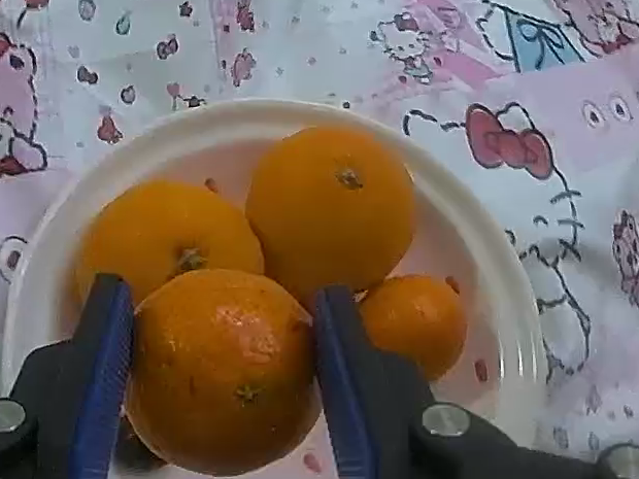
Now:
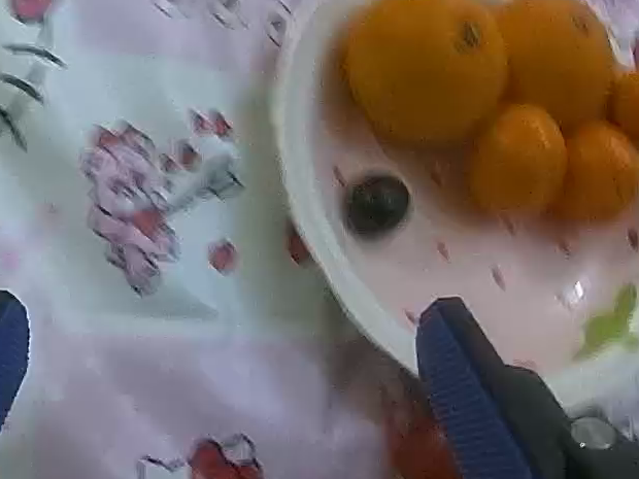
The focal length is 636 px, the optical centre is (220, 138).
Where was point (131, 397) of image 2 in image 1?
out of view
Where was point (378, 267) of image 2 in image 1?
out of view
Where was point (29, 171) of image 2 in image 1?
out of view
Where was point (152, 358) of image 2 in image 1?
out of view
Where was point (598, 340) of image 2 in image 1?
out of view
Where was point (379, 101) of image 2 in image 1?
hidden
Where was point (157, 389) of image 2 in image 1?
out of view
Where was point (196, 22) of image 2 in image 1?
out of view
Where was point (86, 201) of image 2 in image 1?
out of view
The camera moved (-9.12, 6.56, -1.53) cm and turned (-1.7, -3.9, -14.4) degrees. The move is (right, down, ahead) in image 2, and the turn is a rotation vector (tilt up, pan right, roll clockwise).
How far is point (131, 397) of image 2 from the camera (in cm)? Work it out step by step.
Match in image 1: out of view, so can't triangulate
Depth ≈ 17.7 cm
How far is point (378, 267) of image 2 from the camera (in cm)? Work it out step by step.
Match in image 1: out of view, so can't triangulate
Depth ≈ 21.5 cm
